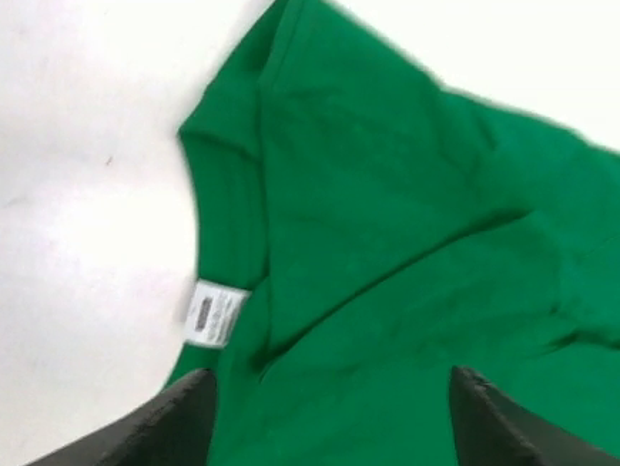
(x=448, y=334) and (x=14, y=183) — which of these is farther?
(x=448, y=334)

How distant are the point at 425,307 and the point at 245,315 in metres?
0.10

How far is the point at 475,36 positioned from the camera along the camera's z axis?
0.28 meters

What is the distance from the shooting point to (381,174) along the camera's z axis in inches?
11.03

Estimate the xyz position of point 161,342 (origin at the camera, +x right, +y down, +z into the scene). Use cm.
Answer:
(-7.4, 5.6, 28.5)

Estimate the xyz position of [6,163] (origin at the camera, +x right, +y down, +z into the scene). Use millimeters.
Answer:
(-133, -30, 261)

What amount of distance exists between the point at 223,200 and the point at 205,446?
156 millimetres

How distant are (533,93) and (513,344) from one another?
141 millimetres

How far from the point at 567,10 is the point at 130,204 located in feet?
0.79

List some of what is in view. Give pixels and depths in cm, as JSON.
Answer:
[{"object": "little white label", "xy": [213, 312], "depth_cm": 28.3}]

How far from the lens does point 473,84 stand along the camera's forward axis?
0.29 metres

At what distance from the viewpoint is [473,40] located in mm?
282

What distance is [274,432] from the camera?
0.980 feet

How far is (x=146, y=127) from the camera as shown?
266 millimetres

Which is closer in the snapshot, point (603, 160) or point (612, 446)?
point (603, 160)

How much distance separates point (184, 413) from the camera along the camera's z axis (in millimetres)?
118

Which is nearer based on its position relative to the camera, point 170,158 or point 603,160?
point 170,158

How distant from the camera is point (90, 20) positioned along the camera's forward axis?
0.840 feet
